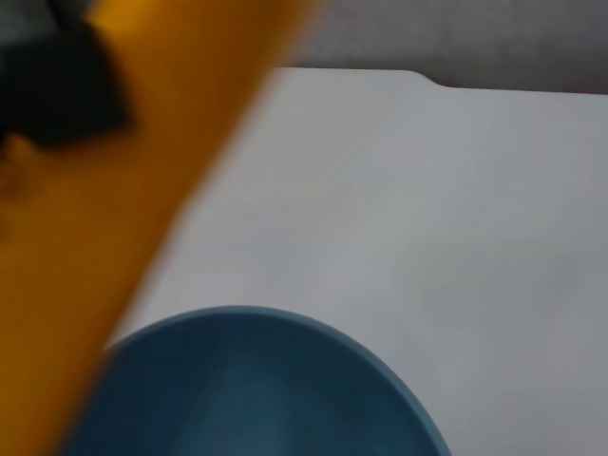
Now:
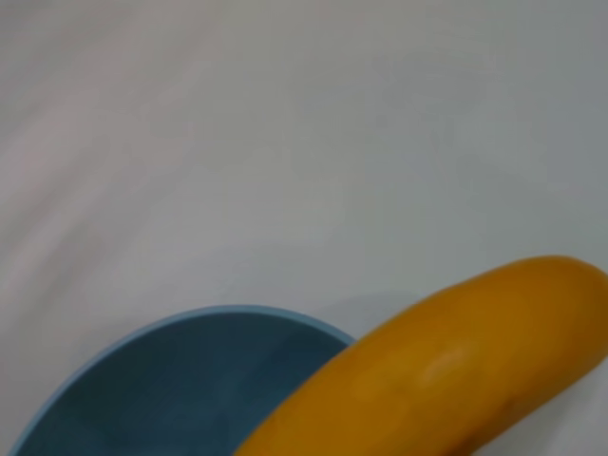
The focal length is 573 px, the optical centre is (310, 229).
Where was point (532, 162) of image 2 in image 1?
out of view
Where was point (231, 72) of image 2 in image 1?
[383, 273]
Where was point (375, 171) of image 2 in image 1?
[543, 358]
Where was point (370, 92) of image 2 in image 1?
[521, 280]
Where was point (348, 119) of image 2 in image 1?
[503, 307]
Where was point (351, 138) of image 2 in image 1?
[511, 326]
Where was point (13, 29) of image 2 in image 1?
[192, 253]
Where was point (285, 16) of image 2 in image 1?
[425, 219]
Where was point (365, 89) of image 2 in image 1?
[515, 278]
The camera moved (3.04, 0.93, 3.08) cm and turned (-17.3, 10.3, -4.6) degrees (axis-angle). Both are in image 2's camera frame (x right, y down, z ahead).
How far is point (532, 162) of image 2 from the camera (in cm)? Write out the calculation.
In image 1: out of view, so can't triangulate
Depth by eye ≈ 31.0 cm
